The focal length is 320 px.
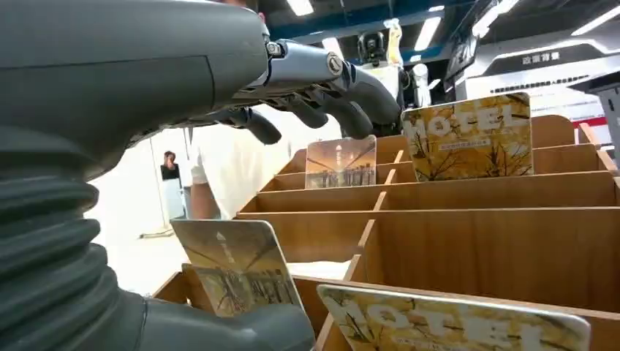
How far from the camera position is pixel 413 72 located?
2.045 m
